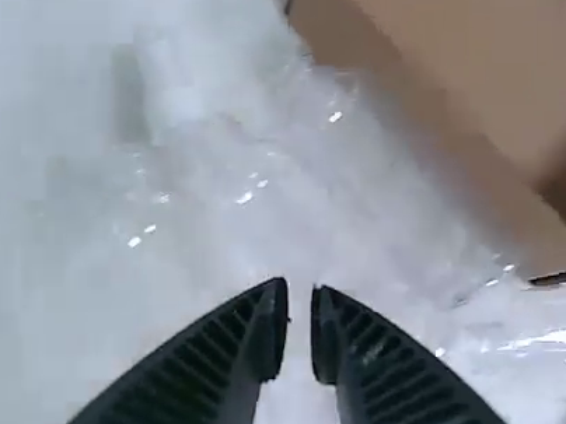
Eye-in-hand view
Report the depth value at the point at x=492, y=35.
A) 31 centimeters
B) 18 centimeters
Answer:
A
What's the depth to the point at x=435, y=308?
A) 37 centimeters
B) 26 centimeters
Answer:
B
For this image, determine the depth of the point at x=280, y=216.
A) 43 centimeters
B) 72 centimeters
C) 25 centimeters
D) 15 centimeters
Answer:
C
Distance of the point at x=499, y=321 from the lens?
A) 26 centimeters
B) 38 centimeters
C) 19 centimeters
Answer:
A
